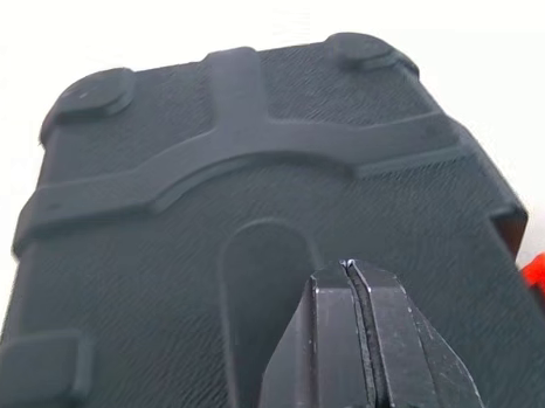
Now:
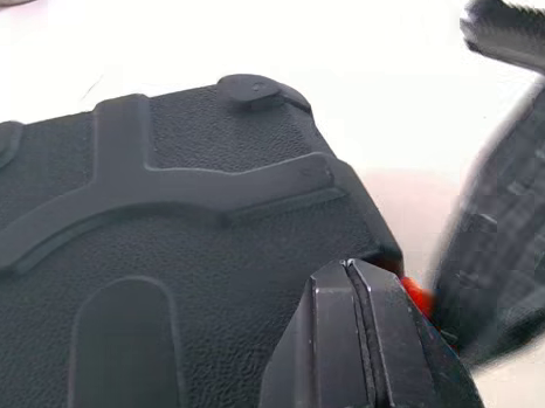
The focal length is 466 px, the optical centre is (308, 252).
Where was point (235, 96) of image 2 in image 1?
[346, 54]
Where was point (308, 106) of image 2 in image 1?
[416, 69]
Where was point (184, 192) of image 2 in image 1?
[312, 142]
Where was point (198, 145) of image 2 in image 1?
[314, 99]
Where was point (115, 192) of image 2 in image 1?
[243, 139]
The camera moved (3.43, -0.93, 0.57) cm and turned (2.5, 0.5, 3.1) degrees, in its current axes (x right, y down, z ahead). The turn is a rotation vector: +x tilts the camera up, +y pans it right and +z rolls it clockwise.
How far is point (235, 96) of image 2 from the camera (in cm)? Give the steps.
Same point in image 1: (346, 54)
Lens distortion: small
Corrected for the turn = (346, 54) rotated by (-2.5, -0.5, -3.1) degrees = (331, 76)
Parallax in x = 331 − 235 = 96 px
Pixels from centre = 331 − 308 = 23 px
Depth = (focal length × move right − pixels from centre × move ahead) / parallax = (466 × 3.43 − 23 × 0.57) / 96 = (1598.38 − 13.11) / 96 = 1585.27 / 96 = 16.5 cm
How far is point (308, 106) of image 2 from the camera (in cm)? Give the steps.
Same point in image 1: (416, 69)
Lens distortion: small
Corrected for the turn = (416, 69) rotated by (-2.5, -0.5, -3.1) degrees = (401, 87)
Parallax in x = 401 − 308 = 93 px
Pixels from centre = 401 − 308 = 93 px
Depth = (focal length × move right − pixels from centre × move ahead) / parallax = (466 × 3.43 − 93 × 0.57) / 93 = (1598.38 − 53.01) / 93 = 1545.37 / 93 = 16.6 cm
